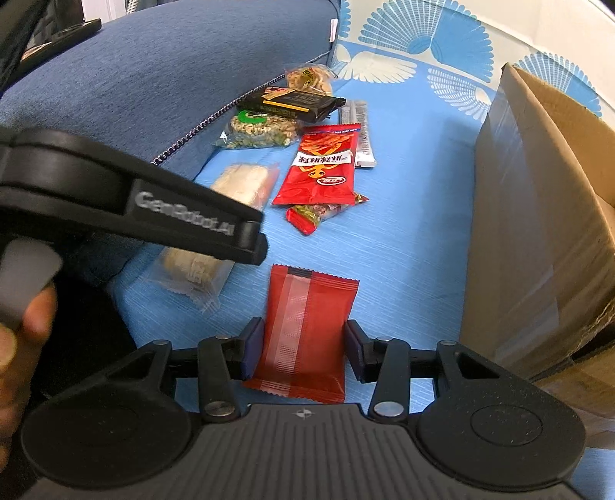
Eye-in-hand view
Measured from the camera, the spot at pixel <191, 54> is 0.197 m away.
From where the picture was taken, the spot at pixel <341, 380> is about 0.126 m away.
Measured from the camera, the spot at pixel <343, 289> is 0.150 m away.
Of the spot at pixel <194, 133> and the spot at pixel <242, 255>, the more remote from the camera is the spot at pixel <194, 133>.
